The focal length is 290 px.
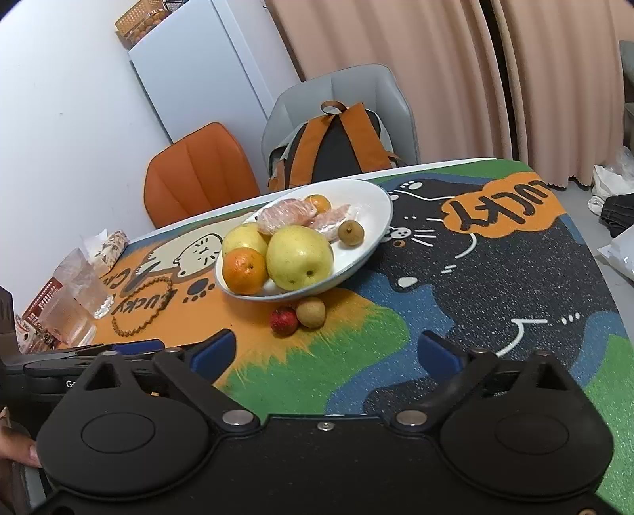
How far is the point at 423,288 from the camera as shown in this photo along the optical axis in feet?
0.79

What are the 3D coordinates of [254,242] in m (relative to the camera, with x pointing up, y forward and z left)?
(0.019, 0.287, 0.070)

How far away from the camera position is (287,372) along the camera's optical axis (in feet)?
0.73

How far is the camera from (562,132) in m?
1.05

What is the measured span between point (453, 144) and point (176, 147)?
51.07 inches

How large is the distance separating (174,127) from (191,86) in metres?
0.21

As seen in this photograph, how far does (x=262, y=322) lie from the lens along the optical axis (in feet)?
0.92

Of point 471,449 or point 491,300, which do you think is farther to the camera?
point 491,300

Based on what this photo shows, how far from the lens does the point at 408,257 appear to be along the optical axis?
0.911ft

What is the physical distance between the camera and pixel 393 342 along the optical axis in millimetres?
213

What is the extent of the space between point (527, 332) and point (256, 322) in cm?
24.1

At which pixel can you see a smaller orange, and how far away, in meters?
[319, 203], 0.345 meters

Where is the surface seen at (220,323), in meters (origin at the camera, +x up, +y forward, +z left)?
(-0.067, 0.300, 0.114)

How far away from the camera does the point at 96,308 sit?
418mm

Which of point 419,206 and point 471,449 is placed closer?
point 471,449

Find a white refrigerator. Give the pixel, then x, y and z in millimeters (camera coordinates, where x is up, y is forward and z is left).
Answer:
[197, 67], at (756, 886, 496)

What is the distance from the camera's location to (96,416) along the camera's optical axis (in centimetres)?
4.4

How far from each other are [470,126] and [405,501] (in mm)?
1571
